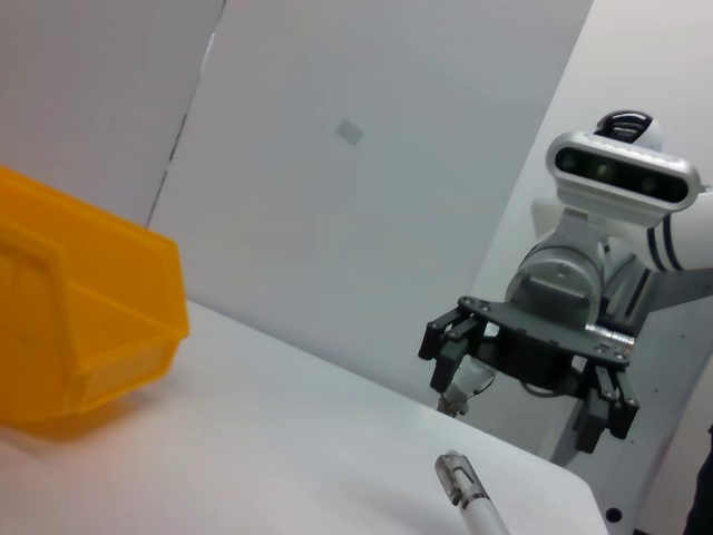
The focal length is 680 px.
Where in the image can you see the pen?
(475, 504)

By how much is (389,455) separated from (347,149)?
368mm

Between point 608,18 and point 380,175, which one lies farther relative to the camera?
point 608,18

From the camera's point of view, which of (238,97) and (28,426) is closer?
(28,426)

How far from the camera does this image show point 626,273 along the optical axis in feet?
6.356

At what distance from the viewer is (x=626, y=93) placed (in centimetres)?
217.8

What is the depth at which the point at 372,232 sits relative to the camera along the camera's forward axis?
0.808 m

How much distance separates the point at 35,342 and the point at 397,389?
500mm

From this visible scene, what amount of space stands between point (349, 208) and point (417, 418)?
0.842 ft

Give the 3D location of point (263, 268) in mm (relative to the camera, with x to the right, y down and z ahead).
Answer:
(-105, -3, 830)

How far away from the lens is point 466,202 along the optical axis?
791 millimetres

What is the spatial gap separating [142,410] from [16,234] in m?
0.175

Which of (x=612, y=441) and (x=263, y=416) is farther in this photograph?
(x=612, y=441)

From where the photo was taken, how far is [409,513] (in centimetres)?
51.1

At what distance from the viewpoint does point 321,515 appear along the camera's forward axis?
0.457 meters

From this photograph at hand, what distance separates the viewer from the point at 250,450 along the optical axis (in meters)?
0.508

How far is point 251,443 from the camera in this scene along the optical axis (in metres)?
0.520

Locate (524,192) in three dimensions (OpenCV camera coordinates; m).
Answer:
(0.609, -0.272, 2.367)
